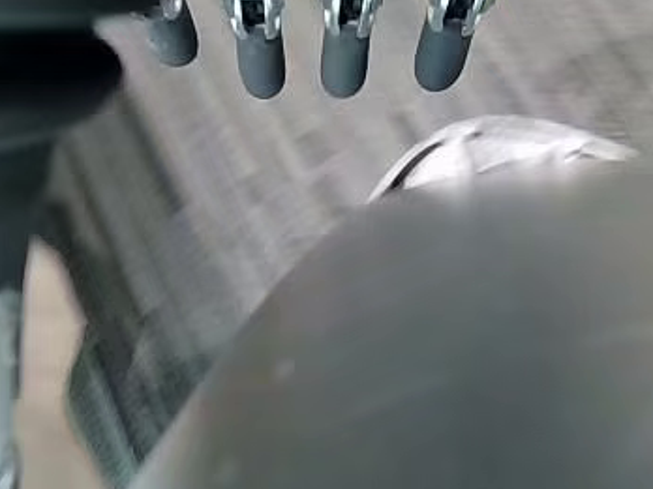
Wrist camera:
(1) Looking at this photo, would you say the surface at [241, 394] is nearer to the camera than the surface at [10, 413]? Write 1 for yes and 0 for no.
Solution: 0
(2) Looking at this photo, would you say the surface at [209, 205] is nearer to the camera than the surface at [436, 248]? Write 1 for yes and 0 for no.
Solution: 0
(3) distance camera the surface at [545, 431]
In m, please. Use a full sentence.
Solution: From where the picture was taken, the surface at [545, 431] is about 0.071m away.
(4) For this image, determine the depth of the surface at [426, 443]. In m, please. Use a full sentence.
Solution: Relative to the camera, the surface at [426, 443] sits at a depth of 0.073m.
